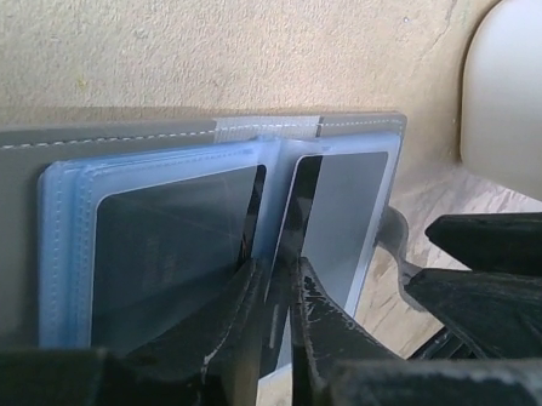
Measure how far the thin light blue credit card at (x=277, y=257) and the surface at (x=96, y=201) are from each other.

About 71 millimetres.

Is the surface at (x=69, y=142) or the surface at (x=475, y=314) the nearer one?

The surface at (x=69, y=142).

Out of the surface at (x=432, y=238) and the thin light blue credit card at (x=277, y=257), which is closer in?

The thin light blue credit card at (x=277, y=257).

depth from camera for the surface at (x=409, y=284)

About 168 millimetres.

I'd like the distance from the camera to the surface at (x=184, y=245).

About 134 millimetres.

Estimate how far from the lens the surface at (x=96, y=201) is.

About 111 millimetres.

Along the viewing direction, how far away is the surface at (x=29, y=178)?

About 100 millimetres.

